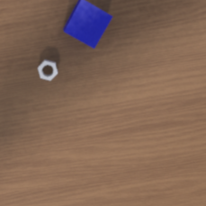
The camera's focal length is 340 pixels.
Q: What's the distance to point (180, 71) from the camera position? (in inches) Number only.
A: 15.8
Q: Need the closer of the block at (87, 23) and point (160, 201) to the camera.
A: block at (87, 23)
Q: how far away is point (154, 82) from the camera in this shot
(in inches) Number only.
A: 15.8
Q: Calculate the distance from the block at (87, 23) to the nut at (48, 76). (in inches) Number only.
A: 2.9
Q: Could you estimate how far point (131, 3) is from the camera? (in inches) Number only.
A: 14.8
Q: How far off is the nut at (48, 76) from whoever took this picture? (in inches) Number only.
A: 14.8
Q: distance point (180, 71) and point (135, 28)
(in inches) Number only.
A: 2.8
